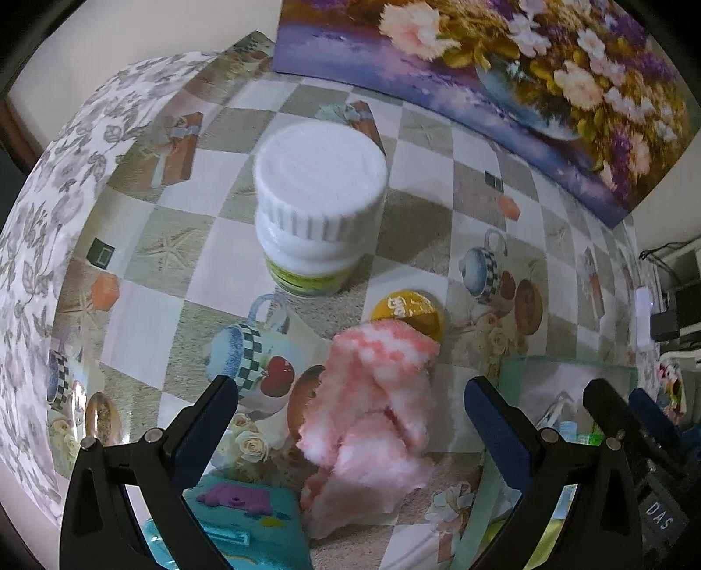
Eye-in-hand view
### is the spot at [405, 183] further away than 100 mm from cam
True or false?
true

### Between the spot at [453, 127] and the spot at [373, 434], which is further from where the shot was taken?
the spot at [453, 127]

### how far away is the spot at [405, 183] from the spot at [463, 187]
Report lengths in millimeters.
approximately 63 mm

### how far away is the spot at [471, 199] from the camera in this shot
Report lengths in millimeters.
approximately 224 mm

